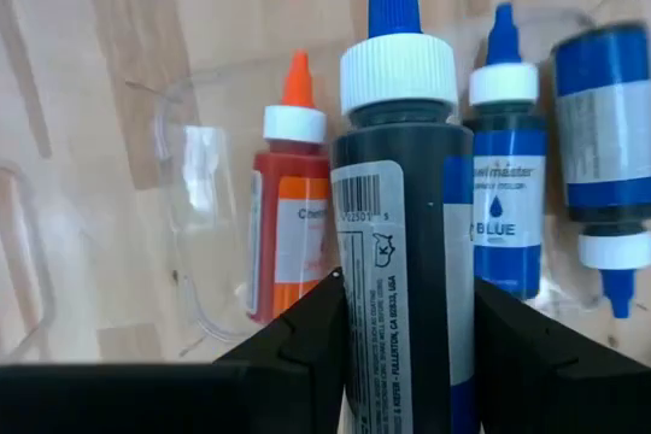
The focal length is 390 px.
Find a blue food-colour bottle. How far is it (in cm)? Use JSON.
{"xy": [403, 176], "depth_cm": 7.8}
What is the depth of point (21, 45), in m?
0.22
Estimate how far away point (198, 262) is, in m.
0.22
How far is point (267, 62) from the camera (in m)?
0.20
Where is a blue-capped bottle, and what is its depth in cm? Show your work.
Pixel: (603, 84)
Endpoints: (597, 28), (627, 315)
Size in the image = sqrt((627 - 597)**2 + (315 - 28)**2) = 289 px
Physical size ~ 12.2 cm
Depth = focal length * physical size / size in the image = 390 * 12.2 / 289 = 16.5 cm
